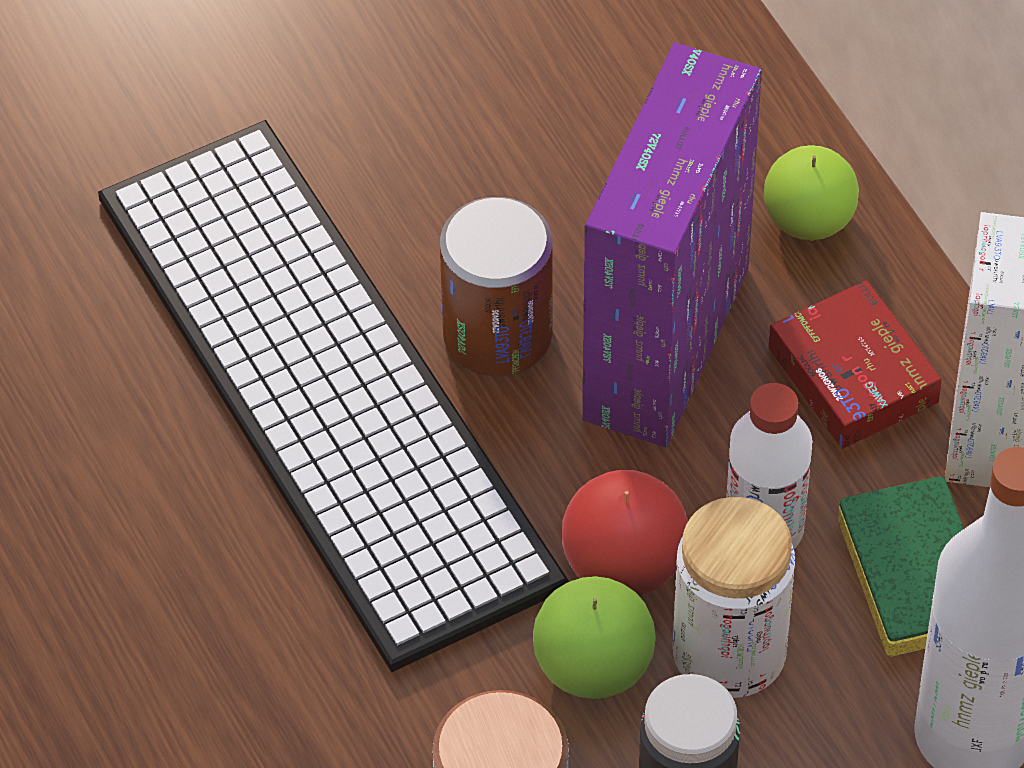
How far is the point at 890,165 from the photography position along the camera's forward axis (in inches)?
147.10

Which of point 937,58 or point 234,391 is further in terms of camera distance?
point 937,58

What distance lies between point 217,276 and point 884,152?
107.8 cm

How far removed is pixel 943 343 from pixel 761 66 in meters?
0.267

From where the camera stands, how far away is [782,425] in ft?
8.507

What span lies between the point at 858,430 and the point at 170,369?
18.25 inches

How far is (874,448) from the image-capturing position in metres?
2.749

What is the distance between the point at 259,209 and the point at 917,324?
45.7 centimetres

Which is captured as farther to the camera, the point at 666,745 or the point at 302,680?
the point at 302,680

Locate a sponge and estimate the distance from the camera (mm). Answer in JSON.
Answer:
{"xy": [900, 554], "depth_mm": 2671}

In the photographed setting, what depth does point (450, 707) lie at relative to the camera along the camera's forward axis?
2.638 metres

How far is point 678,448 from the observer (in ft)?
9.022

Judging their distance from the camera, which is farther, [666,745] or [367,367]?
[367,367]

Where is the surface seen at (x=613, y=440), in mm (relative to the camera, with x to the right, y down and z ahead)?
(67, 38, 2754)

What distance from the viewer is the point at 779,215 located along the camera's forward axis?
2.816 m

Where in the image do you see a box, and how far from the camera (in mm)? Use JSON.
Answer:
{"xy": [854, 364], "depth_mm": 2752}

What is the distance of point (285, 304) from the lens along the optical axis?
279.8 centimetres

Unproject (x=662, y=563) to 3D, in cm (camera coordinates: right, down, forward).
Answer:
(9.6, 11.4, 263.8)

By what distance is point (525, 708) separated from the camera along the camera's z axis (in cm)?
259.7
